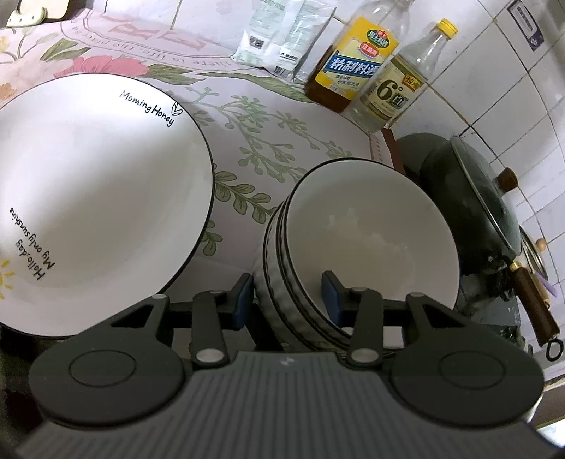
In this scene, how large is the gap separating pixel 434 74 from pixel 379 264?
1.332 ft

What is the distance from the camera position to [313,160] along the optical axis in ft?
1.01

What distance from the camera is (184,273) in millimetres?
173

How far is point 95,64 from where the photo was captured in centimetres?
22.1

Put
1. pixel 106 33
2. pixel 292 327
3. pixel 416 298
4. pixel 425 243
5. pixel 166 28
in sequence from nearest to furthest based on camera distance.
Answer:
pixel 416 298
pixel 292 327
pixel 425 243
pixel 106 33
pixel 166 28

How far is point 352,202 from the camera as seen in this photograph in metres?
0.19

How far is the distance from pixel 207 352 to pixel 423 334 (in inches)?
2.41

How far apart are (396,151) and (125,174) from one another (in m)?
0.43

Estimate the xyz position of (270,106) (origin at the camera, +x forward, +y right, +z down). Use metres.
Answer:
(0.326, -0.019, -0.147)

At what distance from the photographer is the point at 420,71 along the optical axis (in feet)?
1.06

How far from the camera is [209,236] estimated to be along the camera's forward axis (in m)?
0.20

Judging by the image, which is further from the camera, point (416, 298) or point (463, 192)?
point (463, 192)

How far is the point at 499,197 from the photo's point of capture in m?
0.32

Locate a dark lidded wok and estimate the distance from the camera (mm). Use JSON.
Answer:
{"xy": [473, 212], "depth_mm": 306}

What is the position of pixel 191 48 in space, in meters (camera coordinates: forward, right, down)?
(0.320, -0.141, -0.257)

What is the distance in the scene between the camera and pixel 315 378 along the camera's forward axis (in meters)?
0.05

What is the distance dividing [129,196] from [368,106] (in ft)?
1.26
